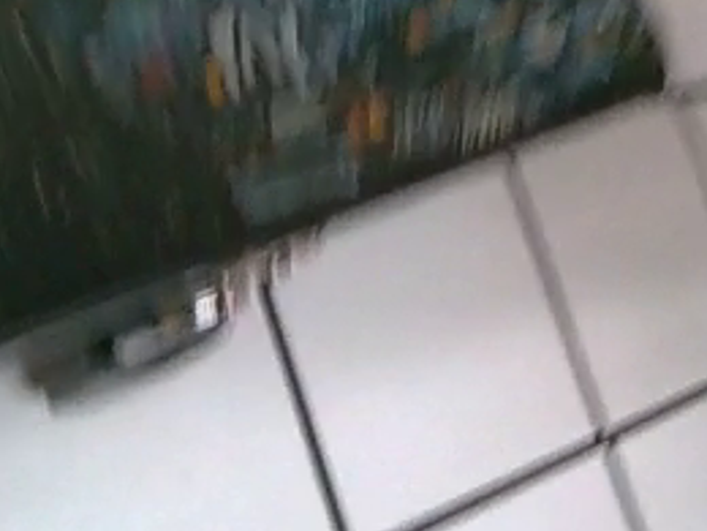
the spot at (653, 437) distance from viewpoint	0.338 meters
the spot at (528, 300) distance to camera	0.321 meters
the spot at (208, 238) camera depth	0.160 meters
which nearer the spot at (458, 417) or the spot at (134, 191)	the spot at (134, 191)
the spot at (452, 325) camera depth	0.301 meters
